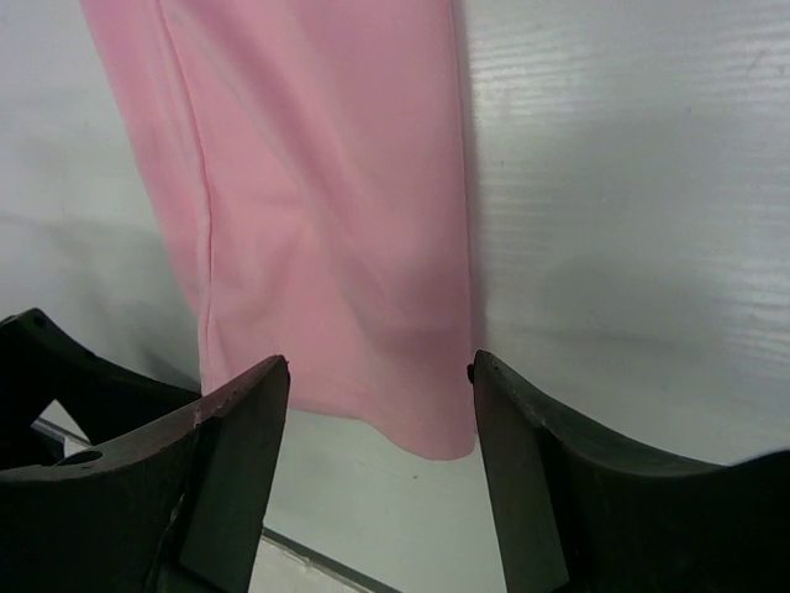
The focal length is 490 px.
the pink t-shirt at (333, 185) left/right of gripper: left
